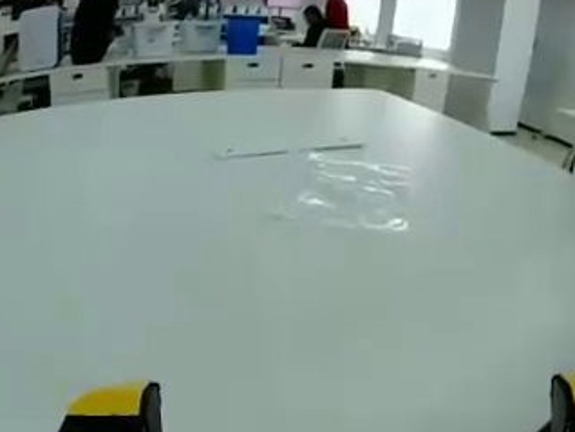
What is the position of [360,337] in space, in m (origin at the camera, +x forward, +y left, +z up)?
(0.294, -0.057, -0.098)

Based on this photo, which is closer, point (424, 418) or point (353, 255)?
point (424, 418)

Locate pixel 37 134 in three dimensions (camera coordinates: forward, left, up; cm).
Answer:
(74.2, 59.8, 17.9)

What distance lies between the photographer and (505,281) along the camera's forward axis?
358 mm

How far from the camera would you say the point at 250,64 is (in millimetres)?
2460

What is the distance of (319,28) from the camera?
13.212 feet

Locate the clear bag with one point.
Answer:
(349, 192)

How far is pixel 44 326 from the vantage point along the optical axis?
0.275m

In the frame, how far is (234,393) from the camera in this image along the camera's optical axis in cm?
24.2

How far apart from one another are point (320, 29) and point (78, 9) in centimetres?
281.6

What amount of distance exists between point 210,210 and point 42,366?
0.283 meters

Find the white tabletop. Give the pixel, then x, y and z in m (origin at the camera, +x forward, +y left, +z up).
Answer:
(127, 279), at (0.344, 0.156, -0.061)

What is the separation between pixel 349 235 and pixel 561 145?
4991 mm

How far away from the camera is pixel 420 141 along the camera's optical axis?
79.2 centimetres

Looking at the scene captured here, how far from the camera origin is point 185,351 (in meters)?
0.273

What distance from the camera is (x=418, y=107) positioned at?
1.154m

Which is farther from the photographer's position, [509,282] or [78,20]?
[78,20]

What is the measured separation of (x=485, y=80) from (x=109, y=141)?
13.382 ft

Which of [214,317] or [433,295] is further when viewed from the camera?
[433,295]
